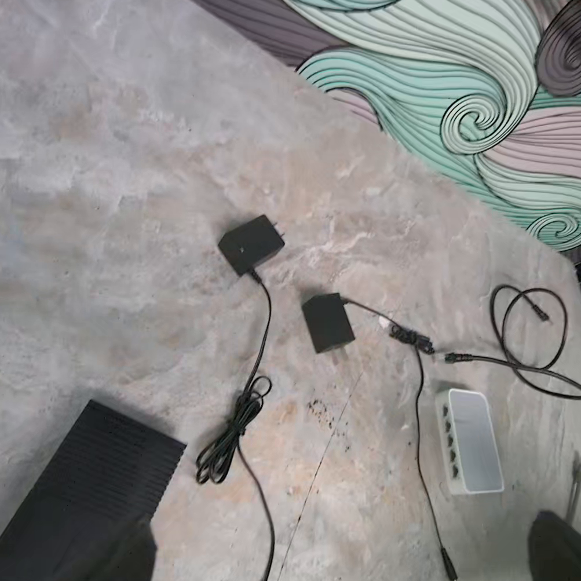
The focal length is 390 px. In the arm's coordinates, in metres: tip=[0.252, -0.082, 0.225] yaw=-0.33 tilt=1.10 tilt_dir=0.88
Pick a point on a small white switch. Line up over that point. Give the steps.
Small white switch: at (469, 445)
Where the gripper would land: (142, 540)
Offset right in the image ≈ 0.312 m
Offset up in the image ≈ 0.084 m
Image right, in the arm's axes = (cos(yaw), sin(yaw)) = (cos(-0.33), sin(-0.33)) = (0.946, -0.324)
Image up, in the arm's axes = (-sin(yaw), cos(yaw)) = (0.324, 0.946)
Move = offset right × image right + offset up × image up = 0.312 × (0.946, -0.324) + 0.084 × (0.324, 0.946) = (0.322, -0.022) m
Target = tip + move = (0.252, -0.082) + (0.322, -0.022) = (0.574, -0.104) m
Length of the move = √(0.322² + (-0.022)²) = 0.323 m
Lined up before moving (within 0.02 m)? 0.323 ≥ 0.02, so no
